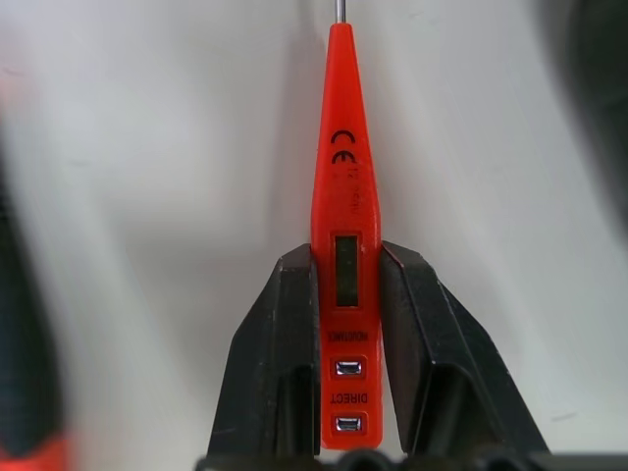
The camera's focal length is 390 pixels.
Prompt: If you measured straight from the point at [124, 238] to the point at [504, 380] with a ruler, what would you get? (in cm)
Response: 9.4cm.

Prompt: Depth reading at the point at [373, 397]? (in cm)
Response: 9.3cm.

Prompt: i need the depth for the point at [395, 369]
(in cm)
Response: 7.7cm.

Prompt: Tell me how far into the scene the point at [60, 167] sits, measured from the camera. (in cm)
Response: 10.2cm.

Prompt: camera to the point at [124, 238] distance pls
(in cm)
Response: 10.3cm.

